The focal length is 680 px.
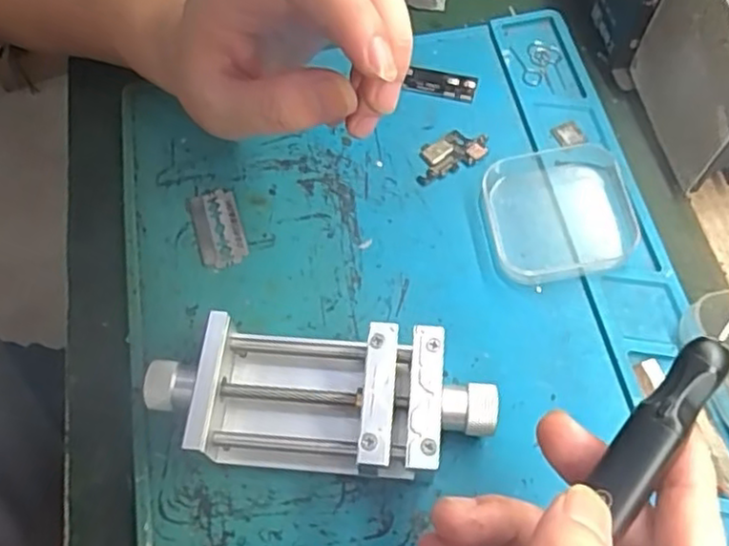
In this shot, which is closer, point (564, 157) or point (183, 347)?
point (183, 347)

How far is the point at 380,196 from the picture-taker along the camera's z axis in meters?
0.34

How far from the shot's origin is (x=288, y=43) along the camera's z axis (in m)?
0.29

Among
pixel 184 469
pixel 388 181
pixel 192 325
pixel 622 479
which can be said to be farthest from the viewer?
pixel 388 181

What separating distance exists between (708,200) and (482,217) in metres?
0.11

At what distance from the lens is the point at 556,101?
1.184ft

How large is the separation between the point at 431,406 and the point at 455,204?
0.11m

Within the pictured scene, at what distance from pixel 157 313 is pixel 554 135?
217mm

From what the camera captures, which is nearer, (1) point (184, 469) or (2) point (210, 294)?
(1) point (184, 469)

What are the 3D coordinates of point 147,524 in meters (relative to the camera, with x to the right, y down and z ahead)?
(-0.087, 0.101, 0.273)

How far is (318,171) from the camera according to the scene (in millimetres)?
349

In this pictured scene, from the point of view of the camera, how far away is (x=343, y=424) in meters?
0.28

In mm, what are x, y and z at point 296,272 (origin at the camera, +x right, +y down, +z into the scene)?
(-32, 0, 323)

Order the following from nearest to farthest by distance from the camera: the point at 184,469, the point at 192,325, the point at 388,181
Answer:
the point at 184,469 < the point at 192,325 < the point at 388,181

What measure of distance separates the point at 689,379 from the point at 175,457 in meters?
0.20

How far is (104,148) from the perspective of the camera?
36.1cm

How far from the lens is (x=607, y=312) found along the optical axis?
0.30 m

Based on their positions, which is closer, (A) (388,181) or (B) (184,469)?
(B) (184,469)

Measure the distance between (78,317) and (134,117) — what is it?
11.3 centimetres

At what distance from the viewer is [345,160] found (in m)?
0.35

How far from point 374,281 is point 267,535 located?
12.0 centimetres

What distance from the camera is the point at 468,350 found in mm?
303

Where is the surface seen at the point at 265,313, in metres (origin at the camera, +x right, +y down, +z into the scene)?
(-0.045, 0.019, 0.313)
